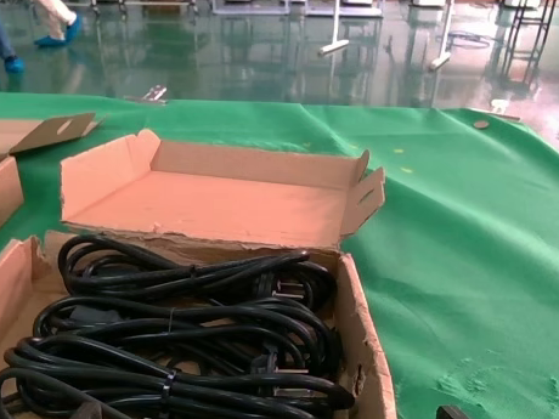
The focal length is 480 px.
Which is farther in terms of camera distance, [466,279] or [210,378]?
[466,279]

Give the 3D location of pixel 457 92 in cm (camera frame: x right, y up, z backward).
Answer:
(104.9, 68.9, -288.3)

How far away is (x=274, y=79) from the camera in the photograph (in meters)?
3.08

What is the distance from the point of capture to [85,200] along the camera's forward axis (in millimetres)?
420

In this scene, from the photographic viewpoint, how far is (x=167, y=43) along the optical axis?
386.0 cm

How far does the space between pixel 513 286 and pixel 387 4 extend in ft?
16.34

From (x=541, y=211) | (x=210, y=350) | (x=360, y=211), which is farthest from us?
(x=541, y=211)

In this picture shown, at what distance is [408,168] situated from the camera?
0.56 metres

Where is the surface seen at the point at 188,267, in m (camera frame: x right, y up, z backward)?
(-0.063, -0.040, -0.325)

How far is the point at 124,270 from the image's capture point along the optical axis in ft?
1.14

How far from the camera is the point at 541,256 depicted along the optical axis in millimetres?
414

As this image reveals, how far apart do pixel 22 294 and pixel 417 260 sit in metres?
0.31

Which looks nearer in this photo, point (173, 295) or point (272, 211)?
point (173, 295)

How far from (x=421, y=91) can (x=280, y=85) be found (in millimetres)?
849

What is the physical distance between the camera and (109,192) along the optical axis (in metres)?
0.46

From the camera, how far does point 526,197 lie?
50.1 cm

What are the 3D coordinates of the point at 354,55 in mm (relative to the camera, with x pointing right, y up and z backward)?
(540, 1124, -3528)

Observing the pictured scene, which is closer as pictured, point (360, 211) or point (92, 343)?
point (92, 343)

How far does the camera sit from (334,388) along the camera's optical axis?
0.785 feet

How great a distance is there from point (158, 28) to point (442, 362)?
14.616ft

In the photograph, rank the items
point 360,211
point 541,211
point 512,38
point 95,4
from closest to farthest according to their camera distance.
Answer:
point 360,211 < point 541,211 < point 512,38 < point 95,4

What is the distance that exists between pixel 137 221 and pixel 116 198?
6.1cm

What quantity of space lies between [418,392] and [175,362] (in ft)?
0.50
